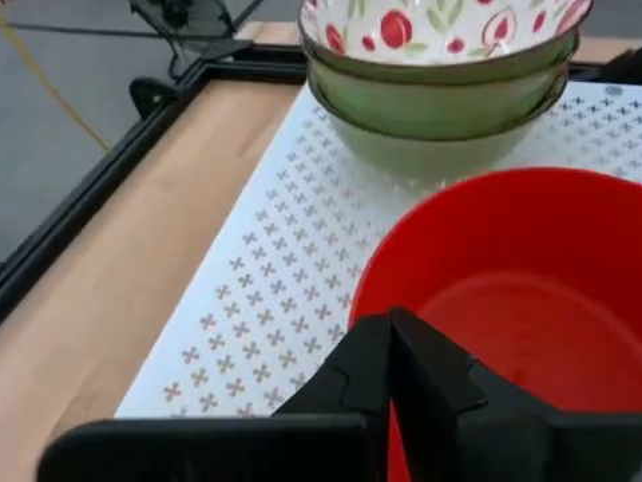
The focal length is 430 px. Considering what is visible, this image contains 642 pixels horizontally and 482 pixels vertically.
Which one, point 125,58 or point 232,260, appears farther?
point 125,58

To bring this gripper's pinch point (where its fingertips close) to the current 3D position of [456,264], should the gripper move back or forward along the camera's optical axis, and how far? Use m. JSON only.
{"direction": "forward", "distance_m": 0.046}

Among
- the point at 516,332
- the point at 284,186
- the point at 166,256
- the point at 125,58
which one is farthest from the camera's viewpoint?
the point at 125,58

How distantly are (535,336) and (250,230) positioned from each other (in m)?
0.140

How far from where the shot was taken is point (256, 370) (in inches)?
6.85

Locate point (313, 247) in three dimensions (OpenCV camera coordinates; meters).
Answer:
(-0.003, 0.003, 0.211)

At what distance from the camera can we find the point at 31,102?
2472 millimetres

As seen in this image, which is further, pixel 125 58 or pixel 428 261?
pixel 125 58

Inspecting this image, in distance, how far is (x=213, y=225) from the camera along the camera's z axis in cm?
44.9

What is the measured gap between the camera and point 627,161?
0.715ft

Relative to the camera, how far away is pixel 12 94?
2552 mm

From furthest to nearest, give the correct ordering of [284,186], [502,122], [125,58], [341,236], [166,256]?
[125,58], [166,256], [284,186], [341,236], [502,122]

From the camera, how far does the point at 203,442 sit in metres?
0.036

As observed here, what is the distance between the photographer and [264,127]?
546 millimetres

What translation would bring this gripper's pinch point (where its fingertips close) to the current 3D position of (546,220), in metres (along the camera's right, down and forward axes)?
(0.062, -0.027, 0.036)

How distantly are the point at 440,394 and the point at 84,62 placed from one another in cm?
323.3

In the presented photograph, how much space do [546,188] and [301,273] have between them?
0.109m

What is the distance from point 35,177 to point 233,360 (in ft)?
7.422

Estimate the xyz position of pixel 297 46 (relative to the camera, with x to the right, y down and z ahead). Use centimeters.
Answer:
(-3.3, -28.0, 62.6)

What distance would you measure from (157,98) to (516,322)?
0.573m

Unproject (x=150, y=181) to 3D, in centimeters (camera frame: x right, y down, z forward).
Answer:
(-19.6, -6.9, 50.9)

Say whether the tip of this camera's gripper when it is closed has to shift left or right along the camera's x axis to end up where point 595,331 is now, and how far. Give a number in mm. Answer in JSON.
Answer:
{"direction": "right", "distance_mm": 79}

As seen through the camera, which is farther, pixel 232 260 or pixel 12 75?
pixel 12 75

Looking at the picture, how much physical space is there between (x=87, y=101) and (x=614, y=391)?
2.767 meters

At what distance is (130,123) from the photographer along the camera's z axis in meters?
2.197

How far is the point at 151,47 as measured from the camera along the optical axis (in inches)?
107.89

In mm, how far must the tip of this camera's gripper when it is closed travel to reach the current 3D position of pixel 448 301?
57
